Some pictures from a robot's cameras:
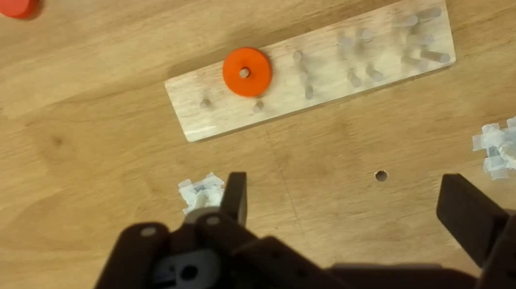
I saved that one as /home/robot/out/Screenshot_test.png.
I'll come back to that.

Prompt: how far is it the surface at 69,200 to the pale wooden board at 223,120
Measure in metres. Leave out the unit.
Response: 0.174

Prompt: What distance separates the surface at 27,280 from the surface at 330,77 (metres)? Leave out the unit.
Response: 0.362

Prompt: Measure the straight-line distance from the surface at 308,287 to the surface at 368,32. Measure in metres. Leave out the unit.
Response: 0.223

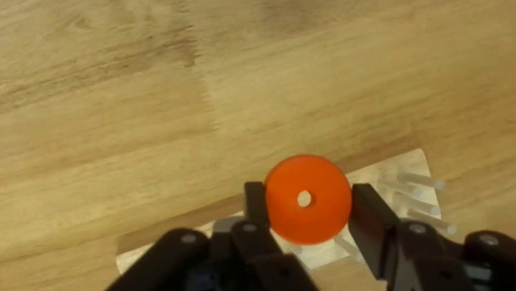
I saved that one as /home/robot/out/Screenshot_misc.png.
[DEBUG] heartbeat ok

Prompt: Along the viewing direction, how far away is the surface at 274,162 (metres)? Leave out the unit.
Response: 0.276

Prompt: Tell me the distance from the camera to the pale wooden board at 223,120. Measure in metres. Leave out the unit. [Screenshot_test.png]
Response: 0.285

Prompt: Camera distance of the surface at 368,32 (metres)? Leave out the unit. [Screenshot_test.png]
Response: 0.259

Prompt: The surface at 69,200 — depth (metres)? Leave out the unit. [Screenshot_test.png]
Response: 0.344

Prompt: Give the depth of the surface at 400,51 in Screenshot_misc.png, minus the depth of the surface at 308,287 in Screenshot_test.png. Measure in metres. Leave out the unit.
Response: 0.211

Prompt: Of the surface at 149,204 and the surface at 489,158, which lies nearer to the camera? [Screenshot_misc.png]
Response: surface at 149,204

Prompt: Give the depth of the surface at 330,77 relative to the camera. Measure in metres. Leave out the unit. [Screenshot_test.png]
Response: 0.269

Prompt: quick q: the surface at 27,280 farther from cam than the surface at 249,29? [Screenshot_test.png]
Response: Yes

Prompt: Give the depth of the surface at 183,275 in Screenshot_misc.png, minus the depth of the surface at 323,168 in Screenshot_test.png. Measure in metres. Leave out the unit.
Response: -0.202

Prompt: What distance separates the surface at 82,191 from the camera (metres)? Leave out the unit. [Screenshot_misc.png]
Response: 0.253

